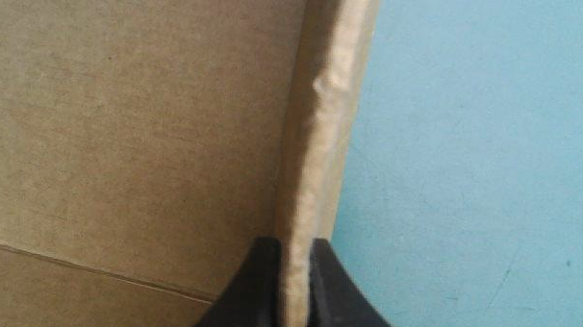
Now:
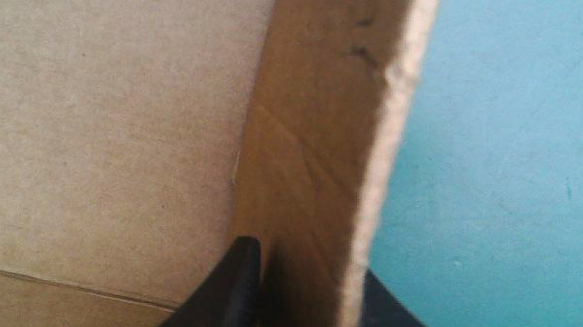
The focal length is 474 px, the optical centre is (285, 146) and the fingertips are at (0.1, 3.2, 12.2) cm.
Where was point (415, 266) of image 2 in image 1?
[375, 240]
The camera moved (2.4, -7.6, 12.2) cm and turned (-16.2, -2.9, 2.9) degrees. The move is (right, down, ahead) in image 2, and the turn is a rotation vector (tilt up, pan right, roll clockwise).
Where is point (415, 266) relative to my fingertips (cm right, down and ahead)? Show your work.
Match in image 1: (375, 240)
Lens distortion: small
Without the rotation = (375, 240) rotated by (16.2, 2.9, -2.9) degrees = (400, 100)
Shift in y = 100 - 266 = -166 px
Pixels from centre = 100 - 146 = -46 px
Depth = (focal length * move down - pixels from centre * move ahead) / shift = (474 * (-7.6) - (-46) * 12.2) / (-166) = (-3602.4 - (-561.2)) / (-166) = -3041.2 / (-166) = 18.3 cm
Right of the camera = (x - centre x) * depth / focal length = (415 - 285) * 18.3 / 474 = 5.0 cm
Down from the camera = (y - centre y) * depth / focal length = (266 - 146) * 18.3 / 474 = 4.6 cm
From the fingertips = (right, down, depth) - fingertips = (5.0, 4.6, 18.3) - (0.1, 3.2, 12.2) = (4.9, 1.4, 6.1) cm
Between the fingers? no
